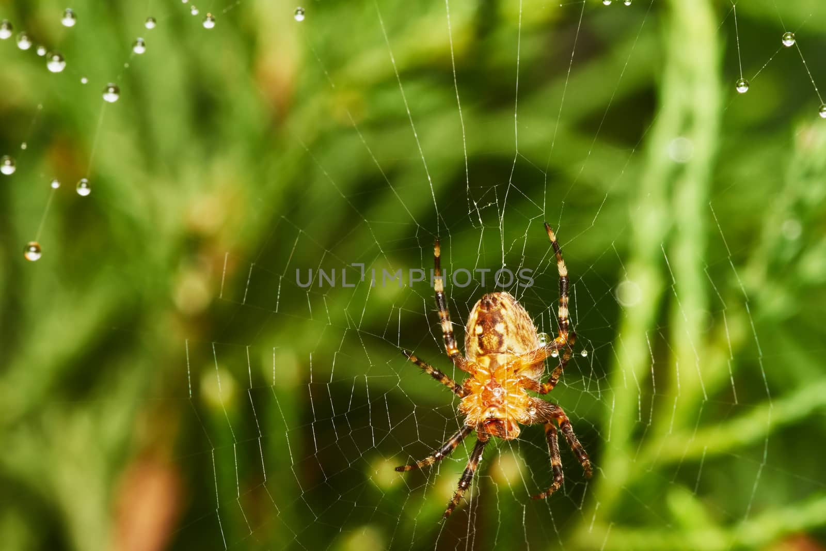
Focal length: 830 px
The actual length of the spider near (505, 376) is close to 1.0 inches.
